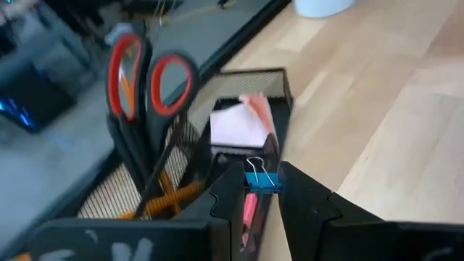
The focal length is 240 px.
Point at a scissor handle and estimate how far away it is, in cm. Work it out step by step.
Position in the image: (170, 58)
Endpoints: (170, 51), (177, 112)
Apparent size = √((177 - 170)² + (112 - 51)²) = 61 px
Actual size ≈ 4.5 cm
Distance = focal length · actual size / apparent size = 240 · 4.5 / 61 = 17.7 cm
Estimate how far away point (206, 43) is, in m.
2.189
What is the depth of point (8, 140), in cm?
234.2
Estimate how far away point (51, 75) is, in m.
2.400
